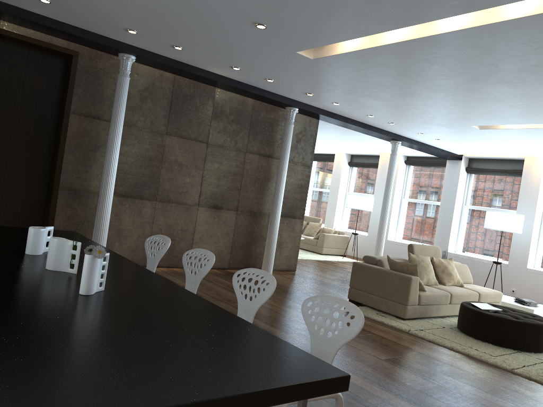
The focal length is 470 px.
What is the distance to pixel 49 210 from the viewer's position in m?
6.15

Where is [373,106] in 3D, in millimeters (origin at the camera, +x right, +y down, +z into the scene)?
(1621, -1545, 7468)

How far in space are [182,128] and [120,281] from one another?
488 cm

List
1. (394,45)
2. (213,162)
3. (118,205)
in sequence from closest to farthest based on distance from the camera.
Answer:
(394,45), (118,205), (213,162)

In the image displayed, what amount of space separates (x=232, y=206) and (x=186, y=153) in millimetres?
1215

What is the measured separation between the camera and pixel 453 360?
4.61 metres

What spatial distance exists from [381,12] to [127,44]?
352cm

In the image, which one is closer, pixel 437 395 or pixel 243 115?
pixel 437 395

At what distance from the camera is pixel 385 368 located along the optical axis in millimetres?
4059

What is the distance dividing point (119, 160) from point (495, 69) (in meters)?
4.85

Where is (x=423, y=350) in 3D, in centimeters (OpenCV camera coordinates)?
(156, 151, 483)

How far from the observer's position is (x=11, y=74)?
5.89m

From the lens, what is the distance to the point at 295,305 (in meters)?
5.98

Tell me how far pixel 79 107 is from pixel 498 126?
6458mm

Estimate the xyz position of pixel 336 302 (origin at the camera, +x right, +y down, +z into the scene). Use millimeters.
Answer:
(343, 519, 2466)

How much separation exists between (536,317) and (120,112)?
5833mm

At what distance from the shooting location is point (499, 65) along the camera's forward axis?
481 cm

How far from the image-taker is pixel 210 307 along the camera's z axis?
7.52ft

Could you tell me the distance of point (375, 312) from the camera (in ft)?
20.2

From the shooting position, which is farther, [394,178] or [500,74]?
[394,178]

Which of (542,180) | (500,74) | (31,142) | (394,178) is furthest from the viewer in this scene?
(394,178)

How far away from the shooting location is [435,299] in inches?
249

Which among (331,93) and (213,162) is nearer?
(331,93)
